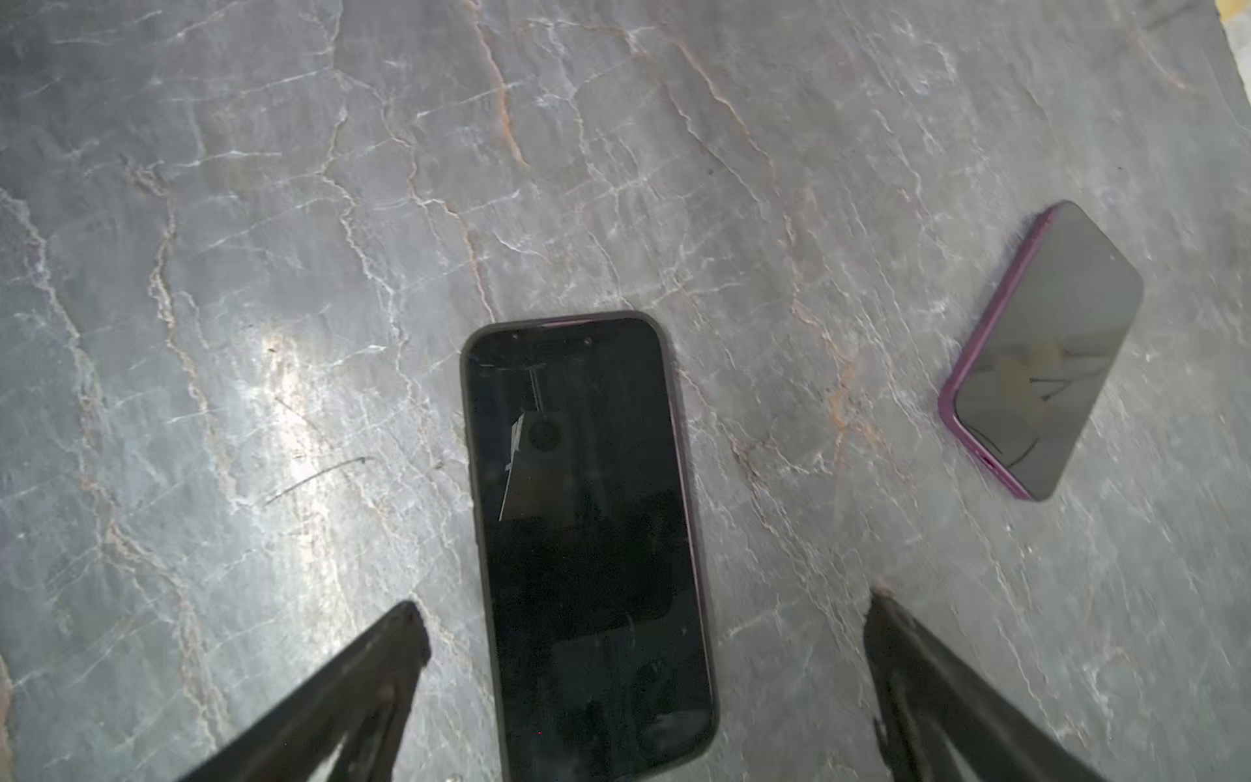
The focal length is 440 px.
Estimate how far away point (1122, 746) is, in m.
0.212
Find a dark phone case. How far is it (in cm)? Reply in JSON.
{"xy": [597, 316], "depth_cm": 16.3}
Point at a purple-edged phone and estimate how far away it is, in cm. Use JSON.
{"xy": [1023, 386], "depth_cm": 21.6}
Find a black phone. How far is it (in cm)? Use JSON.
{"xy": [606, 709], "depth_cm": 15.4}
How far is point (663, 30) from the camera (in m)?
0.201
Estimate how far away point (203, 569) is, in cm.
13.4
